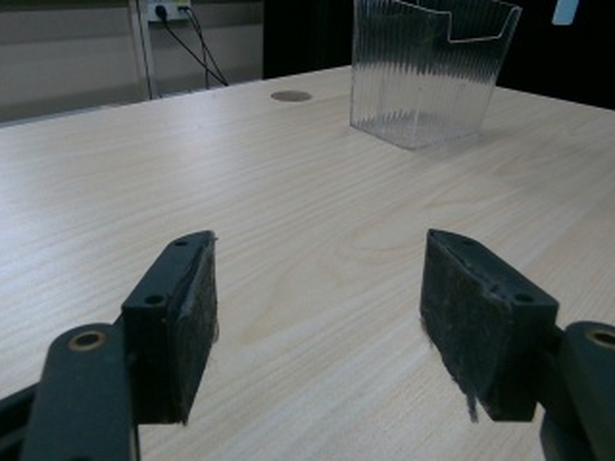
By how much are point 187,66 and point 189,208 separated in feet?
5.038

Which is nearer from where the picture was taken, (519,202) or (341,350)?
(341,350)

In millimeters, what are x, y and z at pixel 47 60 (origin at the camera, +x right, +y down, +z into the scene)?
(-842, -550, 1292)

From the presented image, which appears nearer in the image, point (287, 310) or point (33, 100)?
point (287, 310)

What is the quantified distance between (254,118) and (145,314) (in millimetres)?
367

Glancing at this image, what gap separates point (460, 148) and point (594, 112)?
216 mm

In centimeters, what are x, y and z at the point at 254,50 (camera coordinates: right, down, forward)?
(-22.7, -76.6, 175.7)

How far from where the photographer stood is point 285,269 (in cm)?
21.0

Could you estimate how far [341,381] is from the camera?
0.156 m

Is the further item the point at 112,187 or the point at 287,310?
the point at 112,187

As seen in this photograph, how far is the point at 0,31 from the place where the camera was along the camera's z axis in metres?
1.181

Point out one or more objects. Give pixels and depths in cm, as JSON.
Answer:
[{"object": "holder", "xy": [429, 73], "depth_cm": 31.6}]

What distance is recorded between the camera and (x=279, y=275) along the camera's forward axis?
0.674ft

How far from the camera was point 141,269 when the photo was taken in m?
0.201

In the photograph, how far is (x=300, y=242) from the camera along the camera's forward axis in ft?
0.756

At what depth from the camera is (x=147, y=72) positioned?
1.513 metres

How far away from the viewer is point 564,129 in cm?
41.7

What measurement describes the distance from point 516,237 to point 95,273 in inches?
9.12
